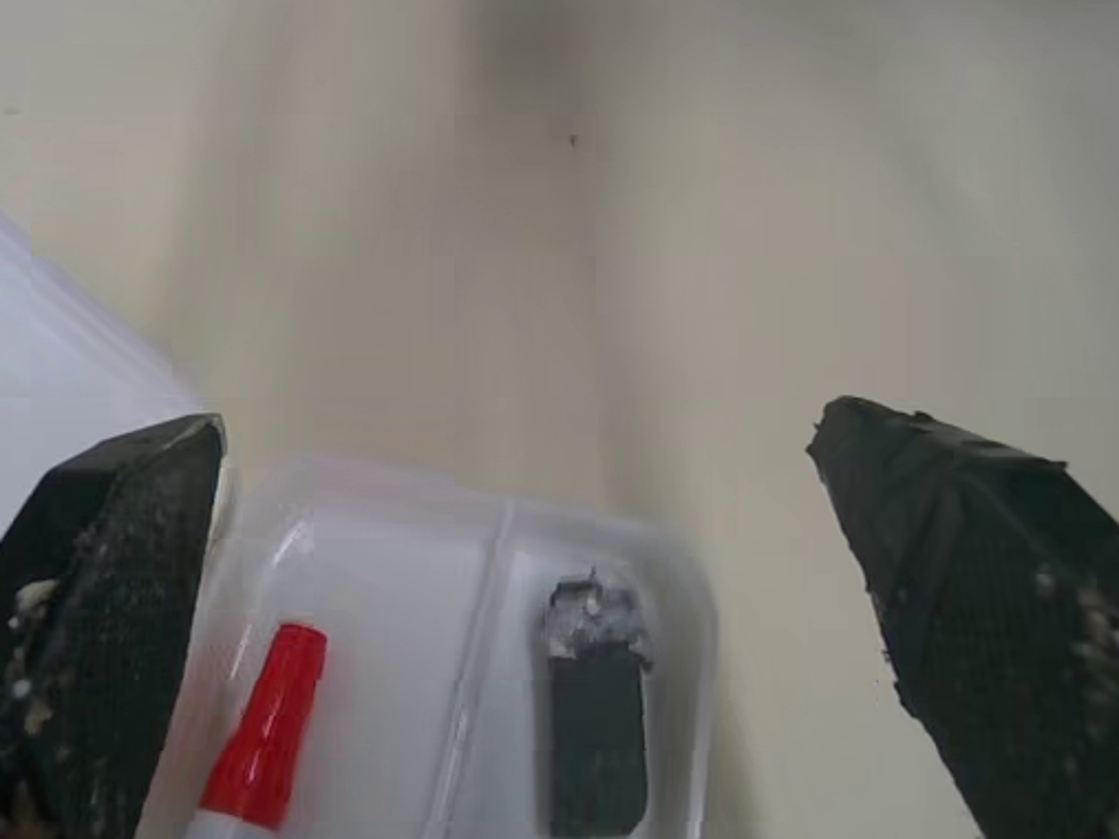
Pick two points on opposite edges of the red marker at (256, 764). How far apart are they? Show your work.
Actual size ≈ 1.3 cm
Opposite edges: (222, 753), (291, 777)
Size in pixels = √((291 − 222)² + (777 − 753)²) = 73 px
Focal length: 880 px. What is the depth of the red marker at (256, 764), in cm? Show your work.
Distance = focal length × actual size ÷ size in pixels = 880 × 1.3 ÷ 73 = 15.7 cm
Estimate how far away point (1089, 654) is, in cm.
6.1
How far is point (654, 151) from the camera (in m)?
0.24
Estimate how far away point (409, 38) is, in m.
0.28
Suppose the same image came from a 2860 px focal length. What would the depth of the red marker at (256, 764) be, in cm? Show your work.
Distance = focal length × actual size ÷ size in pixels = 2860 × 1.3 ÷ 73 = 50.9 cm
